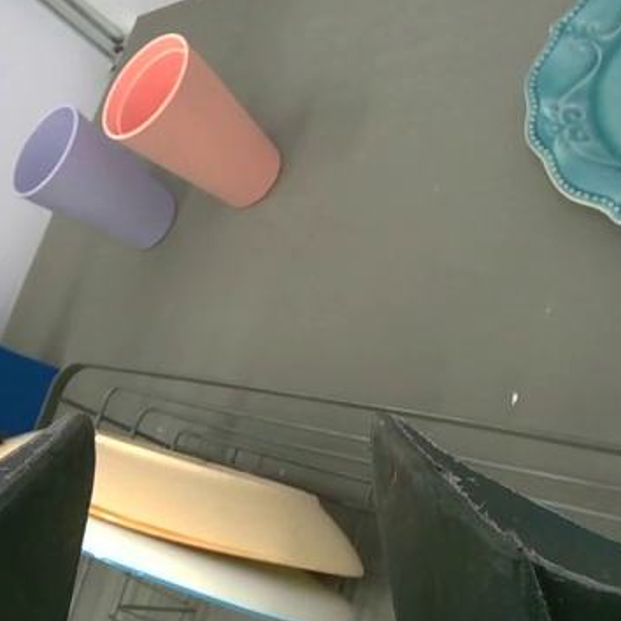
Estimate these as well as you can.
Based on the image, is the salmon-pink cup at 169,111 less than 17 cm across? (yes/no)
Yes.
Hey, can you tell me whether the salmon-pink cup at 169,111 is closer to the camera or farther from it than the plate at 274,593?
farther
Image question: is the salmon-pink cup at 169,111 up or down from the plate at 274,593?
up
To put the salmon-pink cup at 169,111 where the plate at 274,593 is, should it go right or left in the photo?
right
